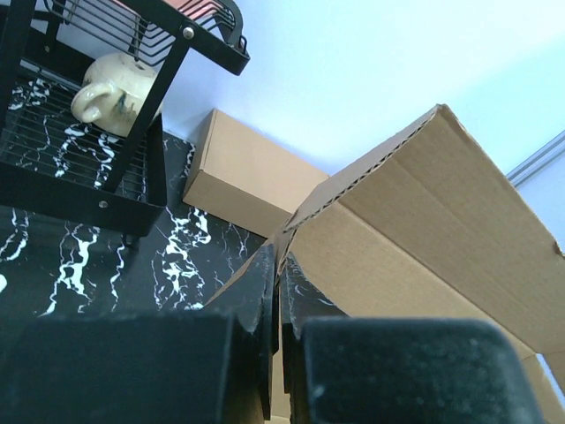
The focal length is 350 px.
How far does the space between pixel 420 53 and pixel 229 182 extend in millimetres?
381

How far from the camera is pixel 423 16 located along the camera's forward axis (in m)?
0.52

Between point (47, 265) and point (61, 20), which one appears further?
point (61, 20)

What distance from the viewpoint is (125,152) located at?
31.0 centimetres

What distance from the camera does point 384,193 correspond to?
21.3 centimetres

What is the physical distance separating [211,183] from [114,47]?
0.25 m

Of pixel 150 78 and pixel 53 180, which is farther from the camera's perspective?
pixel 150 78

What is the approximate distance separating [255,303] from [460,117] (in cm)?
70.2

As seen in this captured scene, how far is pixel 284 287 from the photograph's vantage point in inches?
3.88

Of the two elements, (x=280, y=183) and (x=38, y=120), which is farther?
(x=280, y=183)

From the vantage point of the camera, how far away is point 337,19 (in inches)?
20.14

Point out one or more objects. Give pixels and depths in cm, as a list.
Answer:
- mug (113, 87): 43.1 cm
- wall (353, 79): 58.2 cm

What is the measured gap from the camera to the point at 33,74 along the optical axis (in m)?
0.48

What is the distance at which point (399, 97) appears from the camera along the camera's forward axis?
2.016 feet

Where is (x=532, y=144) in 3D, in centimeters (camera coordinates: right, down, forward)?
(53.3, -15.2, 72.9)

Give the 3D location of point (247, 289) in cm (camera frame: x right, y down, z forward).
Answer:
(-1.0, 2.1, 9.9)

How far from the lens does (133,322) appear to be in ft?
0.13

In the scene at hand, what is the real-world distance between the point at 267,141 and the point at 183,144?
0.482 feet
